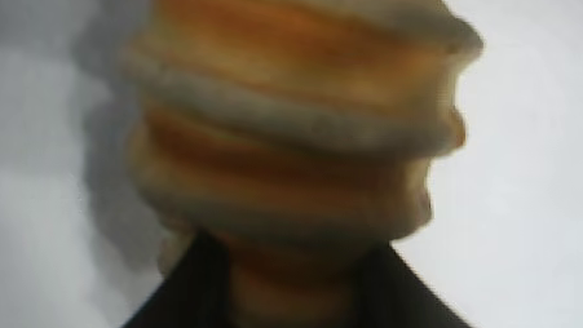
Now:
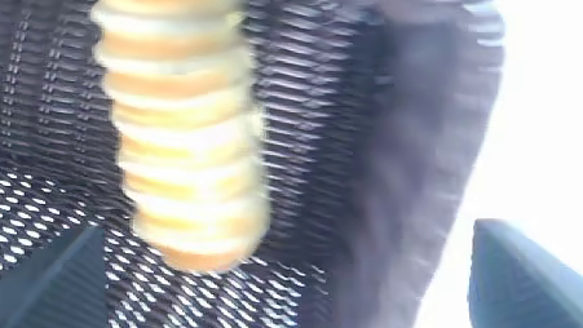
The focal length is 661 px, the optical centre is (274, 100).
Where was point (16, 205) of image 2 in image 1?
out of view
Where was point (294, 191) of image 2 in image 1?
out of view
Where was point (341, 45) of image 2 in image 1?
out of view
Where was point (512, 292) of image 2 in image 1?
on the gripper
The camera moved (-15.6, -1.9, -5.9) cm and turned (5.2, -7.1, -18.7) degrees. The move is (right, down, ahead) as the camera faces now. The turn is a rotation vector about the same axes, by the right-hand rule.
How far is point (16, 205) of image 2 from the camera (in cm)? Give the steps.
Match in image 1: out of view, so can't triangulate
Depth by eye ≈ 32.4 cm
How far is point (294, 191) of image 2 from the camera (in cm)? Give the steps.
Match in image 1: out of view, so can't triangulate
Depth by eye ≈ 31.3 cm
